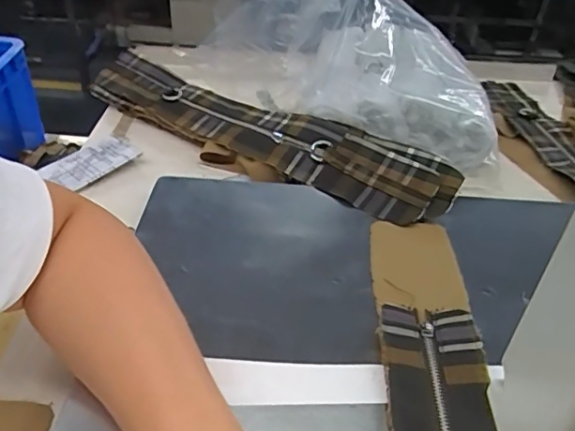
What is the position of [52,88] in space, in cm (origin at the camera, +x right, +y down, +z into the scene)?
(-92.8, -50.3, 212.7)

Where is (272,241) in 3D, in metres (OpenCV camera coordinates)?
(-0.013, 0.022, 0.466)

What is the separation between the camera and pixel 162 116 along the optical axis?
617mm

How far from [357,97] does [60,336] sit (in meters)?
0.369

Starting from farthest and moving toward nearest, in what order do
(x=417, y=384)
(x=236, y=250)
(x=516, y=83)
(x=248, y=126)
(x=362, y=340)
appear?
(x=516, y=83) > (x=248, y=126) > (x=236, y=250) > (x=362, y=340) > (x=417, y=384)

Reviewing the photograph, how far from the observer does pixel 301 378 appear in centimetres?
35.8

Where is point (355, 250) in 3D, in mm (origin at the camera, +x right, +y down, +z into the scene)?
(58, 30, 454)

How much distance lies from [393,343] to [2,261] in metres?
0.255

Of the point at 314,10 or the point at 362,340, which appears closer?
the point at 362,340

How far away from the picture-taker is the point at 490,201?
53.0 centimetres

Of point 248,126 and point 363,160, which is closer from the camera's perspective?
point 363,160

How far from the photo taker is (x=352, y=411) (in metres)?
0.343

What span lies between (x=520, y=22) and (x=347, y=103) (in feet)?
6.325

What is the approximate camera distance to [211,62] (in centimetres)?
70.7

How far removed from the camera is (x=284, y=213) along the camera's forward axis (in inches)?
19.45

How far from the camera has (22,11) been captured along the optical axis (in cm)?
252.8

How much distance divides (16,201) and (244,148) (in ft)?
0.926

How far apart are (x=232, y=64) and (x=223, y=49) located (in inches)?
0.84

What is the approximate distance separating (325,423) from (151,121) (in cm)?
42.3

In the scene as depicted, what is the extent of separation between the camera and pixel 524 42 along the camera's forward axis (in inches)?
85.72

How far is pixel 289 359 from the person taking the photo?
1.213ft

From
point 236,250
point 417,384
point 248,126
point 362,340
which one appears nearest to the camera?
point 417,384

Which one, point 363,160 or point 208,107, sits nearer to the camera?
point 363,160
